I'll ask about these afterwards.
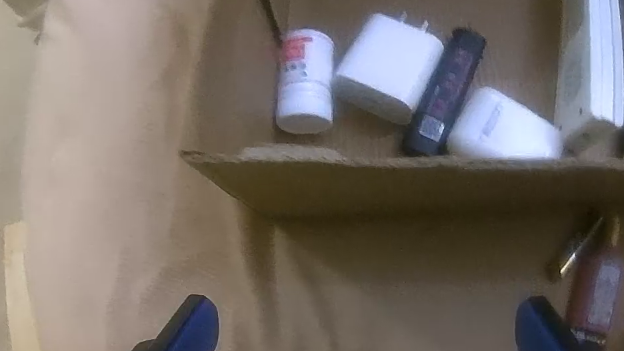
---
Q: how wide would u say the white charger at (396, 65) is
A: 0.040 m
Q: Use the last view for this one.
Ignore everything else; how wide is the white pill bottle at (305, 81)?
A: 0.025 m
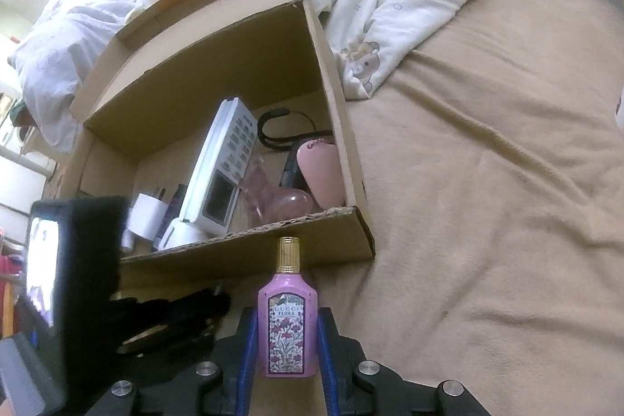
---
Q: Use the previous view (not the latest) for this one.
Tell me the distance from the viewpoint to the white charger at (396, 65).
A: 0.185 m
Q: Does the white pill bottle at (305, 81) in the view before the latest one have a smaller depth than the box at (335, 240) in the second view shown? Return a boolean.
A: false
